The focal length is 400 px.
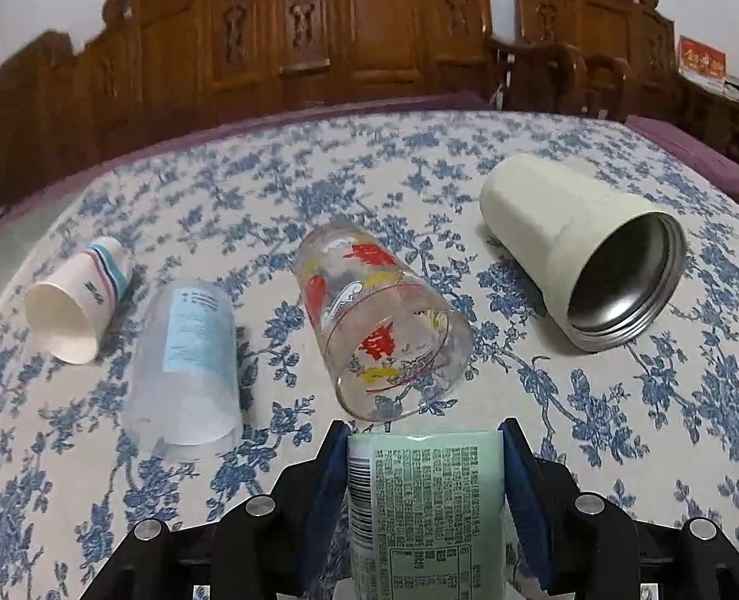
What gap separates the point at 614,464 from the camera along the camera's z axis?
14.9 cm

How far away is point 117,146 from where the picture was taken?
1116 millimetres

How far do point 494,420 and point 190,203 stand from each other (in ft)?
1.266

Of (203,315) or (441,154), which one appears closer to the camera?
(203,315)

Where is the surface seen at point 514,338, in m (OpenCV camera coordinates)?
(0.084, 0.022, 0.217)

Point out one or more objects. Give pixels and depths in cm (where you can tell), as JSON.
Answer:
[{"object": "cream steel tumbler", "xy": [580, 252], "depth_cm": 16.4}, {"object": "painted glass", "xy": [385, 321]}, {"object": "frosted cup", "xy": [186, 366], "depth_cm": 15.4}, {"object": "paper cup", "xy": [77, 306]}, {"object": "worktop", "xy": [650, 408], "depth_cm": 16.8}, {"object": "pale green plastic cup", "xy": [426, 526], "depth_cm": 9.5}]

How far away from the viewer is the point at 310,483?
8.7cm

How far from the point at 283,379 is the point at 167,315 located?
0.073 meters

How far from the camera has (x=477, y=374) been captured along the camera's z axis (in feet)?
0.660

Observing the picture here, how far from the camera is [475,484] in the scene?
3.83 inches

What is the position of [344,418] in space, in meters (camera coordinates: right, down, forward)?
(-0.013, 0.058, 0.189)

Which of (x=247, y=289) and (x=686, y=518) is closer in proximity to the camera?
(x=686, y=518)

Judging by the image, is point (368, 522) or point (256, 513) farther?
point (368, 522)

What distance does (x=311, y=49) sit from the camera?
1.052 m

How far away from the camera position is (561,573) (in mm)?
55

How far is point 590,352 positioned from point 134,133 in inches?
57.20

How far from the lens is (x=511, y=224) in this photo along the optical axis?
22.9 cm

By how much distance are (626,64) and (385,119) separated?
1.828 feet
